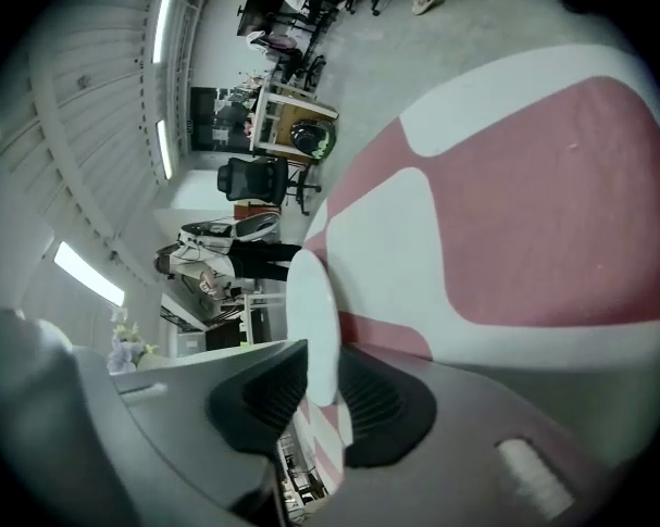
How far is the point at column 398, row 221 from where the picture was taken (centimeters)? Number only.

7.3

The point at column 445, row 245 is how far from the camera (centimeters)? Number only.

5.4

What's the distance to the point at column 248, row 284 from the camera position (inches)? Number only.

178.8

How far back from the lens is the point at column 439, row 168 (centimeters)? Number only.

5.3

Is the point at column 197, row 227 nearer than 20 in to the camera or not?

no

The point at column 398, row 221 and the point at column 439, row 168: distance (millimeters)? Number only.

29

